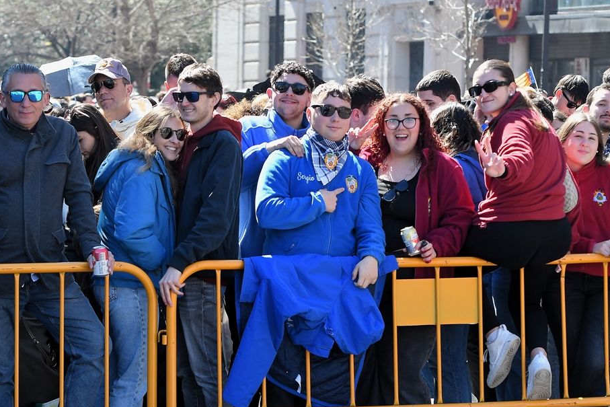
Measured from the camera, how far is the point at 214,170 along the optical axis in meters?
12.9

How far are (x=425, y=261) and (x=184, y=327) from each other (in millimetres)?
1390

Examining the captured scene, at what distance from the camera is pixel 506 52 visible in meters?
65.9

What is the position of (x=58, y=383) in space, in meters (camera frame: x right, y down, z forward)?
(-1.33, 0.97, 13.10)

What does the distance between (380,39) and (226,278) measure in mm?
57851

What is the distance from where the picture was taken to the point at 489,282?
46.9 ft

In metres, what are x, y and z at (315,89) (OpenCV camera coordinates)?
(0.06, -0.65, 13.86)

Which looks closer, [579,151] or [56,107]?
[579,151]

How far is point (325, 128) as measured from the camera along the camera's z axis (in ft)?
43.1

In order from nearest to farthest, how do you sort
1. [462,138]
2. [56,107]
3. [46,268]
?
[46,268] < [462,138] < [56,107]

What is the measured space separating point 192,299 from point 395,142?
58.6 inches

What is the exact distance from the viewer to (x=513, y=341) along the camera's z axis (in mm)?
13330

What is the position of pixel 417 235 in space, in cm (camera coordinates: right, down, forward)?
(63, 18, 1343)

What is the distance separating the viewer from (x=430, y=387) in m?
14.4

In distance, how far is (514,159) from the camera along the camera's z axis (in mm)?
12892

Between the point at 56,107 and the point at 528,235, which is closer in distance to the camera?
the point at 528,235

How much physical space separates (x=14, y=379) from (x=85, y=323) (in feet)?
1.56

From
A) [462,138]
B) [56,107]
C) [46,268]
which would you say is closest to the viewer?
[46,268]

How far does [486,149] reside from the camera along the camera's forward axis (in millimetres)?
13371

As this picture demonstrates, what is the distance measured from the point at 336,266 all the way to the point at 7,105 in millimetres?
1949

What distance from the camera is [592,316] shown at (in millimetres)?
13945

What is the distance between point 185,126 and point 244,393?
1.56 meters
